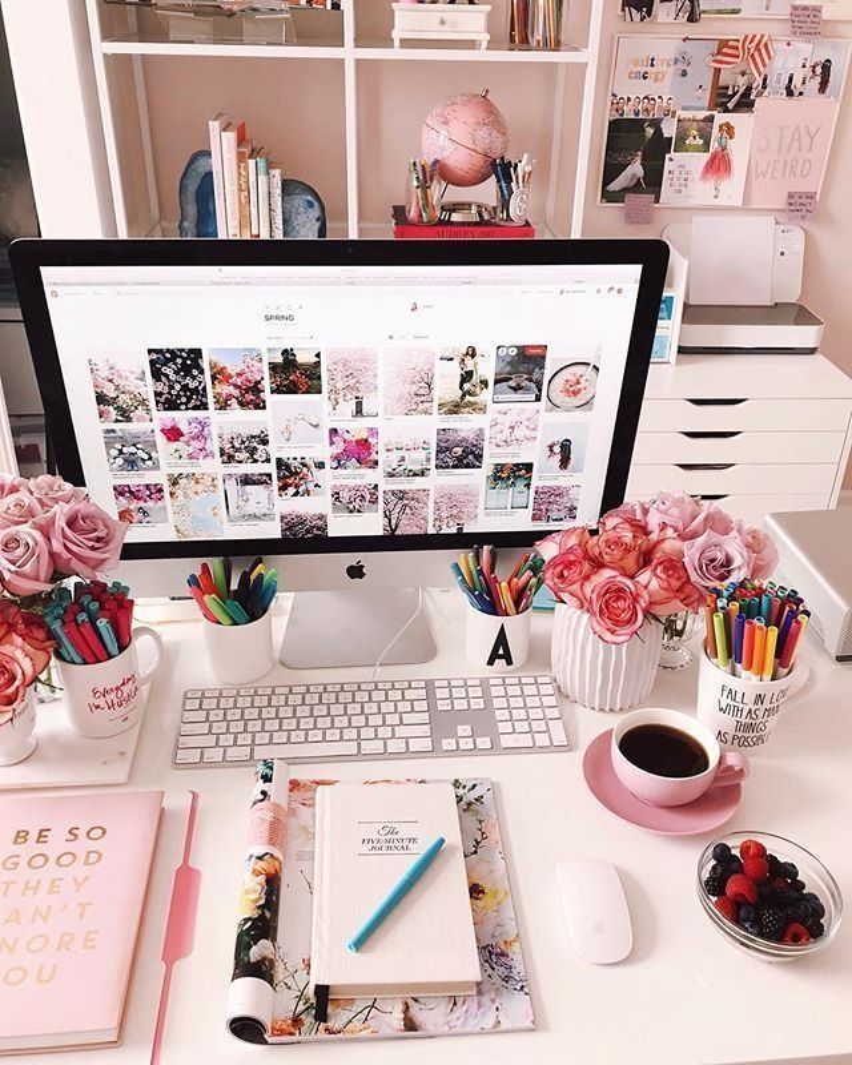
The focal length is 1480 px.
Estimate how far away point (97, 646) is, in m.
1.456
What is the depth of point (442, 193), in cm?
291.7
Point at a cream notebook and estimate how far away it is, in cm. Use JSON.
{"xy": [366, 879], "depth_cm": 132.5}
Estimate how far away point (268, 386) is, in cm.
150.9
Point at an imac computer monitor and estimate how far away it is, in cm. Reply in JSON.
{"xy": [342, 400], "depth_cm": 152.3}
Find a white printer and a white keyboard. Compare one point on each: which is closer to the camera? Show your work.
White printer: at (744, 286), depth ≈ 320.3 cm
White keyboard: at (369, 720), depth ≈ 152.4 cm
Comparison: 152.4 < 320.3
Closer: white keyboard
